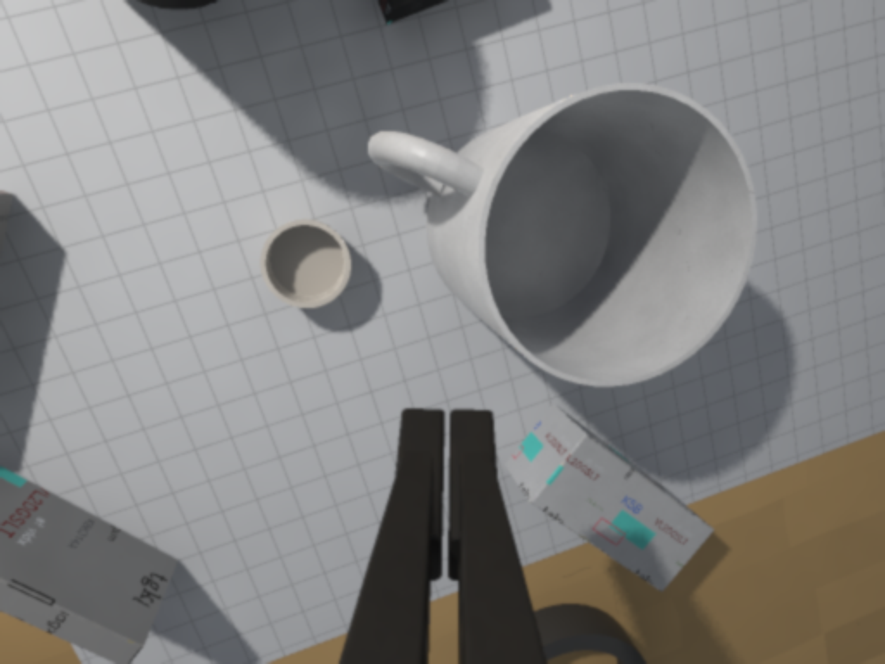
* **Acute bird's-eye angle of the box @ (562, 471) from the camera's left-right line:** 39 deg
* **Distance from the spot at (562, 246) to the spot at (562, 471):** 10.2cm
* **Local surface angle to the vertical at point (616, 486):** 90 deg
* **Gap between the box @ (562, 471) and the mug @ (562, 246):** 4.5cm
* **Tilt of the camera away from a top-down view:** 17 deg
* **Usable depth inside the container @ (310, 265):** 1.5cm
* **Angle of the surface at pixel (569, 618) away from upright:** 0 deg
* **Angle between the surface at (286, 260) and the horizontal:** 0 deg
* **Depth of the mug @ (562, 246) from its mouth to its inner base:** 9.4cm
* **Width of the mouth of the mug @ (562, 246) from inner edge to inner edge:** 8.7cm
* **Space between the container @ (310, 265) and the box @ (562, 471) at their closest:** 12.0cm
